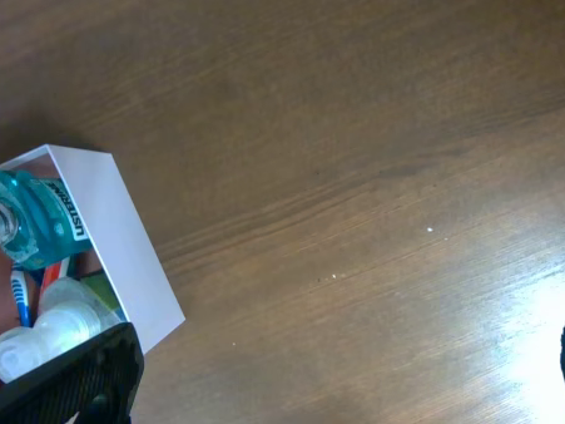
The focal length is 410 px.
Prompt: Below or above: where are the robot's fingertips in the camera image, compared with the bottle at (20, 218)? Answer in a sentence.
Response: The robot's fingertips appear below the bottle at (20, 218) in the camera image.

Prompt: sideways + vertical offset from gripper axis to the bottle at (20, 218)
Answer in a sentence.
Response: The in-plane displacement from the gripper axis to the bottle at (20, 218) amounts to 8.8 inches left and 2.4 inches down.

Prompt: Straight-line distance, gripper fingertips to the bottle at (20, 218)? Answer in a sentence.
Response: The gap from the gripper tips to the bottle at (20, 218) is around 11.6 inches.

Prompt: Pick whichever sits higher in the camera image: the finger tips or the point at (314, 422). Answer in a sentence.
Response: The finger tips are higher in the camera image.

